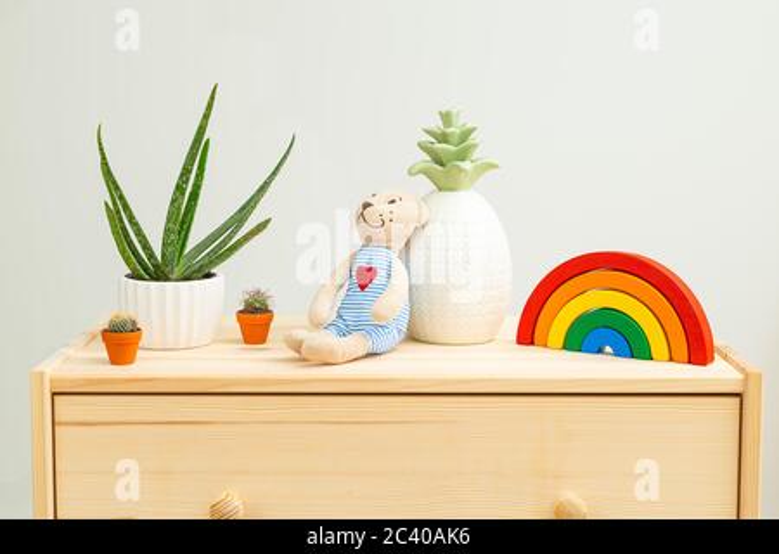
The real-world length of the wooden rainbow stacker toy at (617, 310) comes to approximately 0.5 ft.
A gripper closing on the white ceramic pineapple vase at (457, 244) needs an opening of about 0.3 ft.
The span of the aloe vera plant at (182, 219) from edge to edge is 0.6 ft.
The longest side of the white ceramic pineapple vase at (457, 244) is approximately 0.7 ft.
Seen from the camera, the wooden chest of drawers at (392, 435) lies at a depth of 4.7 ft.
